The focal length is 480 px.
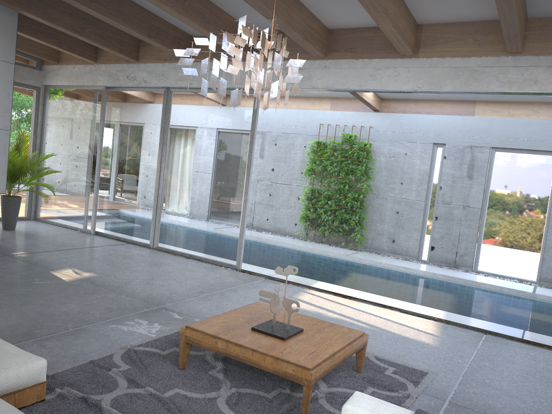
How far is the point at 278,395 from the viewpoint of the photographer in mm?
3373

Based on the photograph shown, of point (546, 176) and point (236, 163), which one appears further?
point (546, 176)

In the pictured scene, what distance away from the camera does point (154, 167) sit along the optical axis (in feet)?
26.9

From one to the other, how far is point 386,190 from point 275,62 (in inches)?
315

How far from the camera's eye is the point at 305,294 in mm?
6297

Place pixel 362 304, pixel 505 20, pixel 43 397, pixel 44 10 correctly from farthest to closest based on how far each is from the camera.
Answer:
pixel 44 10 > pixel 362 304 > pixel 505 20 > pixel 43 397

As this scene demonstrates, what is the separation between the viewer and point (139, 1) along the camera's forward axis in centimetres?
641

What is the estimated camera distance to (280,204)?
1171 centimetres

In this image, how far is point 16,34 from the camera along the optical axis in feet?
22.8

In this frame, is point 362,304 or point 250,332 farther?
point 362,304

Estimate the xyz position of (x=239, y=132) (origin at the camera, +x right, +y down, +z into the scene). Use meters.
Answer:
(-0.56, -1.13, 7.30)

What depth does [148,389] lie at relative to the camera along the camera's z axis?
3.21 metres

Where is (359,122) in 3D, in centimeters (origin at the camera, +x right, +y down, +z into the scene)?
(186, -188, 1066)

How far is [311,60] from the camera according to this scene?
6481mm

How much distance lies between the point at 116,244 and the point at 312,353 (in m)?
5.76

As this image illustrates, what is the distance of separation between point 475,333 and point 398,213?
498cm

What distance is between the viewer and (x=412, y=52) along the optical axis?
5.72m

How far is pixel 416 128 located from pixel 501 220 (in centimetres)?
249

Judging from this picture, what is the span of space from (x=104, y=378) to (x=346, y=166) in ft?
26.4

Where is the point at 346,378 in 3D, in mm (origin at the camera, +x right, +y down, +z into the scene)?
(561, 1360, 3786)

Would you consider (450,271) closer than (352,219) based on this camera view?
Yes

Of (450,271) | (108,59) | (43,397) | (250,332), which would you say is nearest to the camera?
(43,397)

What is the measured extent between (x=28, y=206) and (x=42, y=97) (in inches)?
87.6
